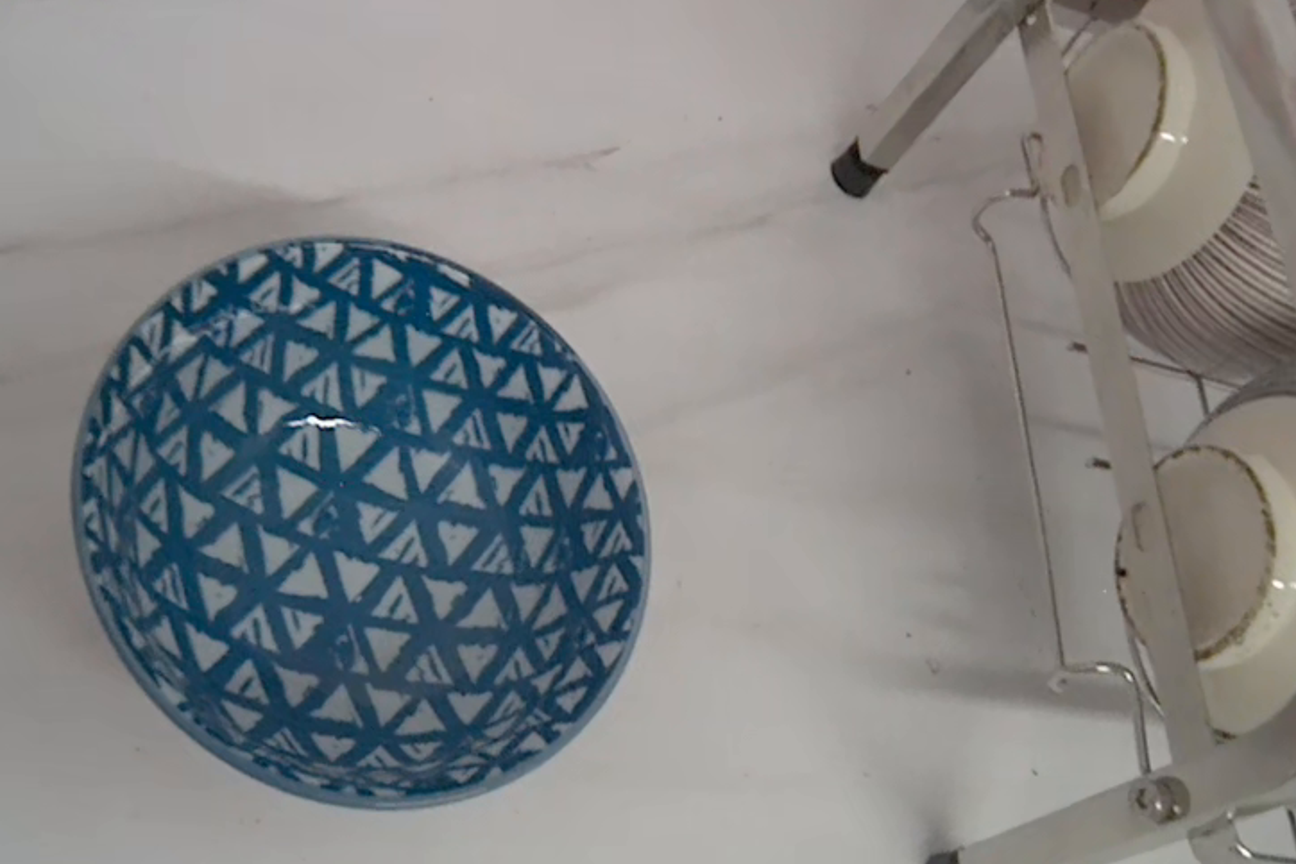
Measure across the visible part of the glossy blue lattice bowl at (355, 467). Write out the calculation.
Real size ≈ 11.6 cm
Edge pixels: (168, 297), (556, 749)
Size in the image = √((556 - 168)² + (749 - 297)²) = 596 px
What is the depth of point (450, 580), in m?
0.292
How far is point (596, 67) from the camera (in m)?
0.397
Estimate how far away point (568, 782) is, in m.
0.296
